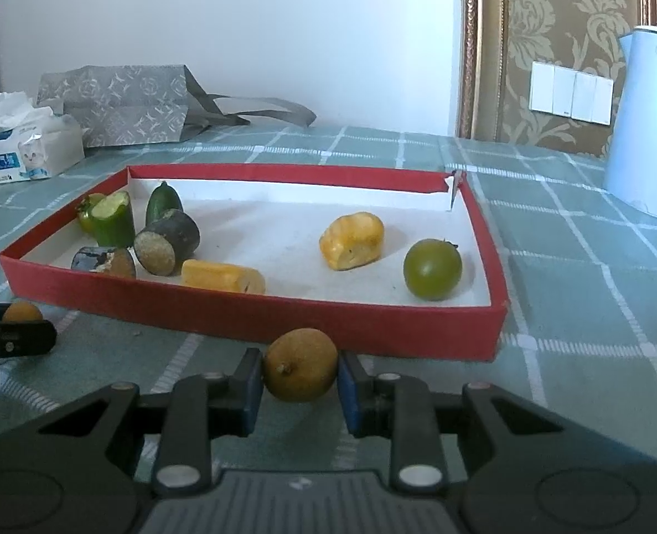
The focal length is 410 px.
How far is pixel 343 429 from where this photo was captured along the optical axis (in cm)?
16.5

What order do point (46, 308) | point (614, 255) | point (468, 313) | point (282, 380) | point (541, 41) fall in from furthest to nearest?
1. point (541, 41)
2. point (614, 255)
3. point (46, 308)
4. point (468, 313)
5. point (282, 380)

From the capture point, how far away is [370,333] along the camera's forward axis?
196mm

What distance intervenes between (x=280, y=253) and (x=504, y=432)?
23.7 centimetres

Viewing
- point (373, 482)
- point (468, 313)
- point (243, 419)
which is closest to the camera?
point (373, 482)

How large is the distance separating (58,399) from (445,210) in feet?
1.050

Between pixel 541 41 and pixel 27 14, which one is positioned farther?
pixel 27 14

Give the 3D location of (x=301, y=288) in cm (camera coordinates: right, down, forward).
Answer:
(-1.7, 1.3, 25.6)

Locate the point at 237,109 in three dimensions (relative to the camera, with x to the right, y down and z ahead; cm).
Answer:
(-15.0, -26.5, 64.7)

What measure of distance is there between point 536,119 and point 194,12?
2.365ft

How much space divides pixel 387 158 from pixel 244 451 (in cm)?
42.0

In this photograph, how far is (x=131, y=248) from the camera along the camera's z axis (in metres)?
0.294

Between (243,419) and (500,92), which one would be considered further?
(500,92)

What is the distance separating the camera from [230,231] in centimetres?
31.9

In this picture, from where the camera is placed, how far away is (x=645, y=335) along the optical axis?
211mm

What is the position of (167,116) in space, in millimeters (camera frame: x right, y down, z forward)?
(-232, -220, 543)

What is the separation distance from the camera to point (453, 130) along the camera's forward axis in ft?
2.323

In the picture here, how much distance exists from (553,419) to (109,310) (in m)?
0.226

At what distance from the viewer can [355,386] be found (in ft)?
0.348

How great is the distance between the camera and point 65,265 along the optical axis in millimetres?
269

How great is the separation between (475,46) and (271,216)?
1.697 feet

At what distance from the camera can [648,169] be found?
38.1cm

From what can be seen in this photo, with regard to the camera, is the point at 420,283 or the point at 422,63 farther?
the point at 422,63
